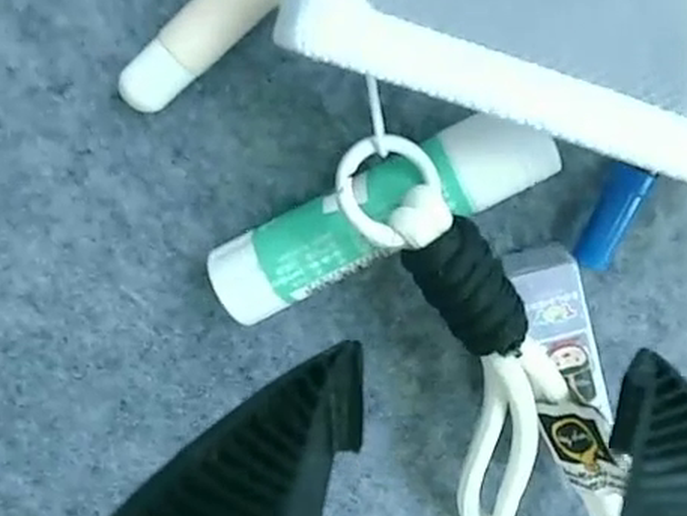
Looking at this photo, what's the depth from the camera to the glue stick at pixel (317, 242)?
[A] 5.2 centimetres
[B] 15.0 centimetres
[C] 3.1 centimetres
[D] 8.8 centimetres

B

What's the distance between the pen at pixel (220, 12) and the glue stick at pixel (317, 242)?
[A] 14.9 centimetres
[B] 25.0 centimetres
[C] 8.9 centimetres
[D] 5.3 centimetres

D

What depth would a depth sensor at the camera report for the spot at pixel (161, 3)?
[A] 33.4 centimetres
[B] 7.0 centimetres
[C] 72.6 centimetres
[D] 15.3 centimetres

D

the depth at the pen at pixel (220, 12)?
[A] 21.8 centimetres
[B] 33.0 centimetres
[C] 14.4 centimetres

C

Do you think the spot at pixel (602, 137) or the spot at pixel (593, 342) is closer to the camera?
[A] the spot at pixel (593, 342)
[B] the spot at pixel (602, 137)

B

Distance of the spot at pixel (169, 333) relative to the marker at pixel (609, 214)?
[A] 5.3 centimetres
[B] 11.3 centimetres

B

